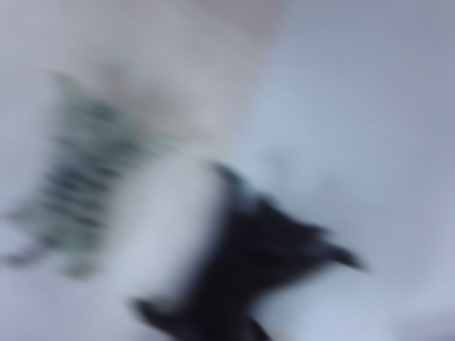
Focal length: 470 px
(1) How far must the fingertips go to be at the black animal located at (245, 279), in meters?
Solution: approximately 0.050 m
